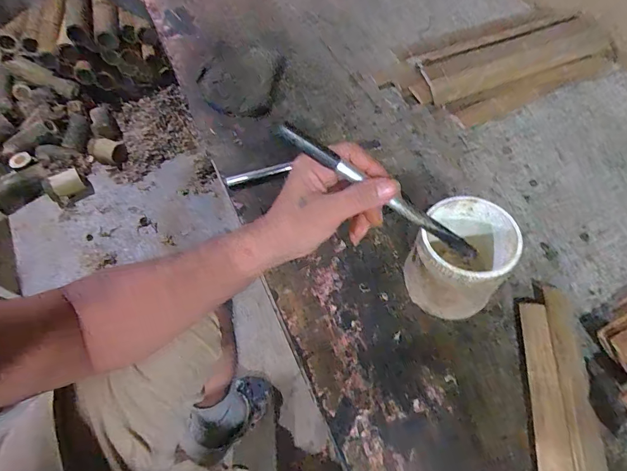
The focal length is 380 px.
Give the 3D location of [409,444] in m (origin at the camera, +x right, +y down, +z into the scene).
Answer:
(0.098, 0.214, 0.391)

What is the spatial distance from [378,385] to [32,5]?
1.615 meters

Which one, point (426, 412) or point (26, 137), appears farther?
point (26, 137)

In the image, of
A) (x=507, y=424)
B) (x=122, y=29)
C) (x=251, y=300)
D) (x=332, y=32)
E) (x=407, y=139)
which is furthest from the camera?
(x=122, y=29)

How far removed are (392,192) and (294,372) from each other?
73.6 centimetres

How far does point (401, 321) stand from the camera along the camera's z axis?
456 mm

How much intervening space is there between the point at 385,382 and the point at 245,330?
1.979ft

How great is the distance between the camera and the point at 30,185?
1.158 meters

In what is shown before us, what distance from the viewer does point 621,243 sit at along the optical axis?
509 mm

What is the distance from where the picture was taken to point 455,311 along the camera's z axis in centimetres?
43.8

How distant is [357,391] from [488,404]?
13.9cm

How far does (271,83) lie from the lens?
2.397ft

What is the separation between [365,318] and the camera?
459 millimetres

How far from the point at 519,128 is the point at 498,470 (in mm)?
502

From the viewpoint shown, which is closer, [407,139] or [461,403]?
[461,403]

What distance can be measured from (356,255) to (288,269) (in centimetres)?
9.1

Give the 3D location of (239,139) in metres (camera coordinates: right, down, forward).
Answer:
(-0.116, -0.151, 0.601)

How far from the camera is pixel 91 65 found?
1215mm

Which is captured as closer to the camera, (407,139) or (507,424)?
(507,424)

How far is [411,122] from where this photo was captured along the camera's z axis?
24.91 inches

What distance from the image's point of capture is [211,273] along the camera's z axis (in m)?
0.346

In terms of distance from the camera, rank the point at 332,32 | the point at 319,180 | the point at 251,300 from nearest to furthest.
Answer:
the point at 319,180, the point at 332,32, the point at 251,300

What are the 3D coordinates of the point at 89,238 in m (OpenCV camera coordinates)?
(-0.662, 0.009, 1.131)
